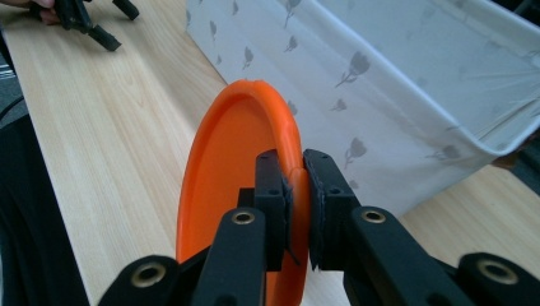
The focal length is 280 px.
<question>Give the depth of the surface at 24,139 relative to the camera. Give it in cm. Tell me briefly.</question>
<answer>The surface at 24,139 sits 39 centimetres from the camera.</answer>
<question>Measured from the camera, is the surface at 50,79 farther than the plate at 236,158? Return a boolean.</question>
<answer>True</answer>
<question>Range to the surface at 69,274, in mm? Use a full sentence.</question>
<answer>The surface at 69,274 appears at a camera distance of 310 millimetres.</answer>
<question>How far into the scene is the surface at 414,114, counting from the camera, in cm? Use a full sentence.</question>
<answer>From the lens, the surface at 414,114 is about 20 centimetres away.</answer>
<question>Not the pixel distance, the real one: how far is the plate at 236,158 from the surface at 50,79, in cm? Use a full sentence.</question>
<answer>A straight line from the plate at 236,158 to the surface at 50,79 would be 36 centimetres long.</answer>
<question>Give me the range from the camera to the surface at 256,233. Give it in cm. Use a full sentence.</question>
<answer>The range from the camera to the surface at 256,233 is 6 centimetres.</answer>
